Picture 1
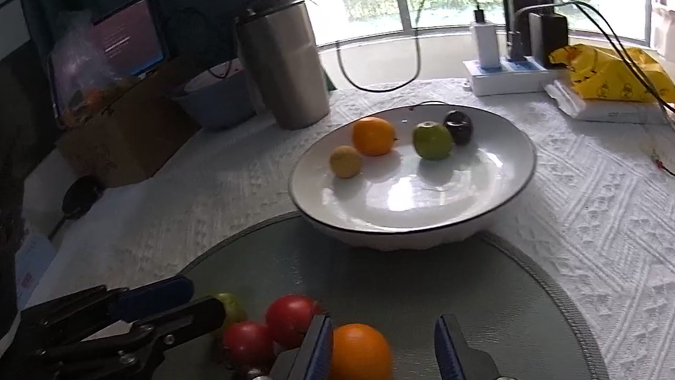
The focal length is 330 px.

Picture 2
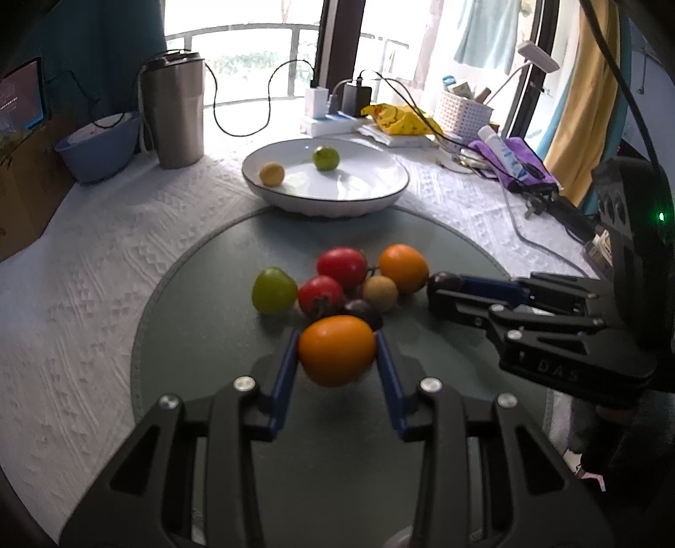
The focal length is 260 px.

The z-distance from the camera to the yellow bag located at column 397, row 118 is 37.4 cm.
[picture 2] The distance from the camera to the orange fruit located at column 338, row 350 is 10.3 cm.
